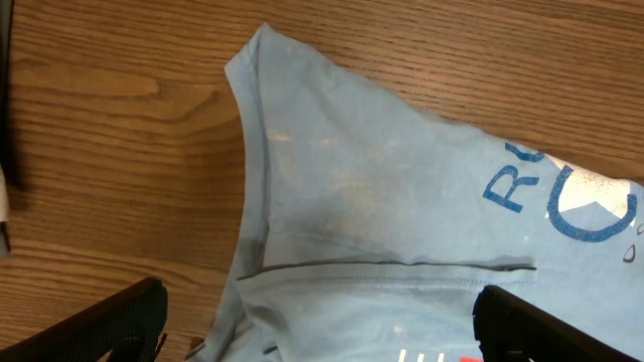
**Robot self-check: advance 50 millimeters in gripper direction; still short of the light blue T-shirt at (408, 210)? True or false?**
True

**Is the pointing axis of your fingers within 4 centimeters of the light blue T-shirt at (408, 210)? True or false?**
False

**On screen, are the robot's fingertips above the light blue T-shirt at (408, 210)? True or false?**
False

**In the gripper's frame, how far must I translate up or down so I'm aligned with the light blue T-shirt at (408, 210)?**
Down: 39 millimeters

